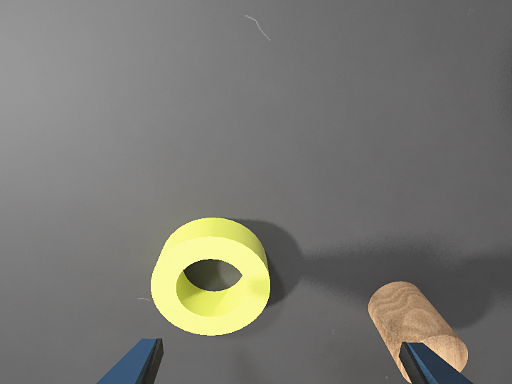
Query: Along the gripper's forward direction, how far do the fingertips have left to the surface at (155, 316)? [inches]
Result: Roughly 2.1 inches.
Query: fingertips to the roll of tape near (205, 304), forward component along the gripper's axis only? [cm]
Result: I'd say 4.5 centimeters.
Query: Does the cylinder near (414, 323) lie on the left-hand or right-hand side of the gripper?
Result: Right, judging by the image.
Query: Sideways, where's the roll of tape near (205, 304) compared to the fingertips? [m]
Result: 0.034 meters left or so.
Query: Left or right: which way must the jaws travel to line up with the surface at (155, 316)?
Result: Left!
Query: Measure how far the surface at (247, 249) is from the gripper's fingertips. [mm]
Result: Around 43 millimeters to the surface at (247, 249).
